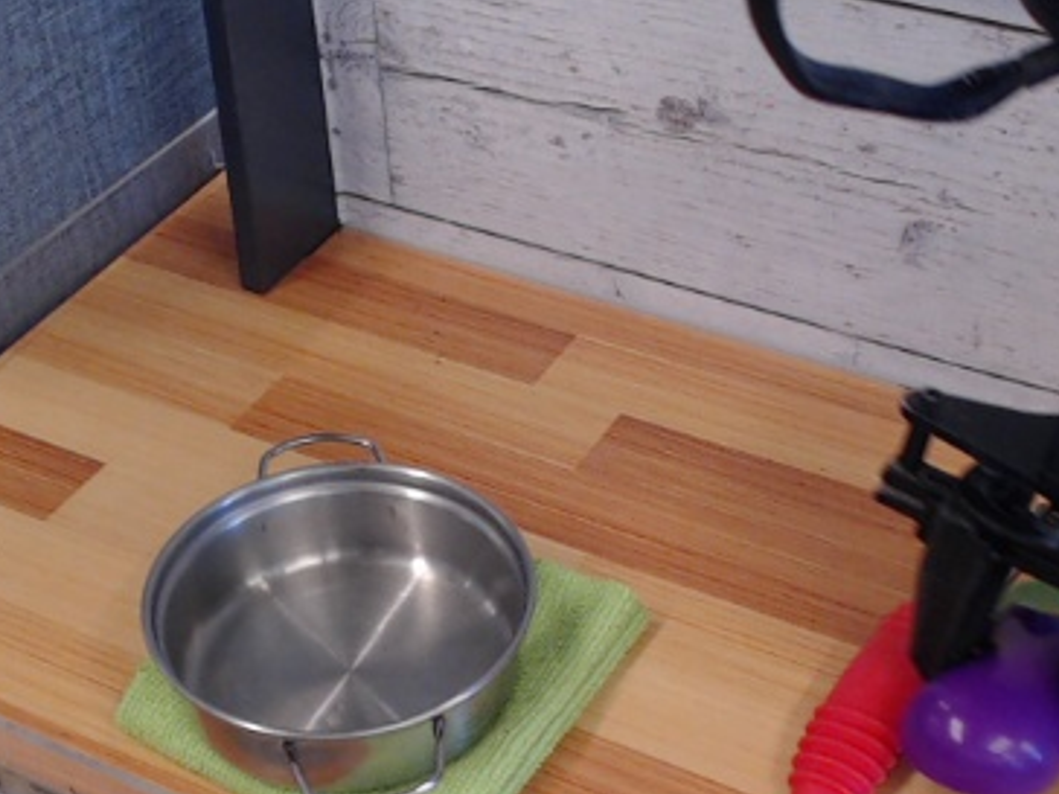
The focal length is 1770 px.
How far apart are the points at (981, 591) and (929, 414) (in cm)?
4.8
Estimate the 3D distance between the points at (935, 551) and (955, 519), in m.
0.011
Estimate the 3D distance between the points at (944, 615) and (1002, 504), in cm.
3.0
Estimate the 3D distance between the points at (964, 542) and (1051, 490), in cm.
2.5
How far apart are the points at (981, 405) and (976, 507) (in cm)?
2.6
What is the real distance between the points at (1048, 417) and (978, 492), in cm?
2.6
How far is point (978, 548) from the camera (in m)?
0.410
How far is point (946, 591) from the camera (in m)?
0.421
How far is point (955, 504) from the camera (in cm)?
41.1
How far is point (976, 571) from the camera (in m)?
0.414
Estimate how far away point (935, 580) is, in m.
0.422
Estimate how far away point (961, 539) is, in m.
0.412
